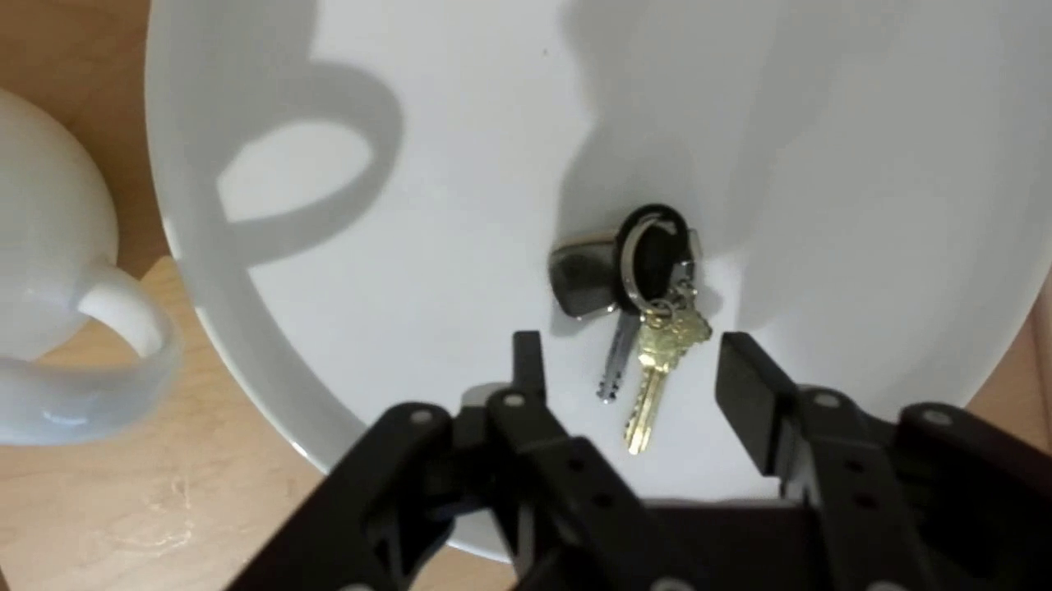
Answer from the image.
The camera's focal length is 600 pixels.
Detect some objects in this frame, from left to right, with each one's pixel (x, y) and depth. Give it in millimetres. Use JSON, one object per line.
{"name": "white mug", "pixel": [58, 236], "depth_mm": 152}
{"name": "white plate", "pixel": [364, 203], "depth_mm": 183}
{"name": "key ring with keys", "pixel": [659, 307], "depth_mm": 186}

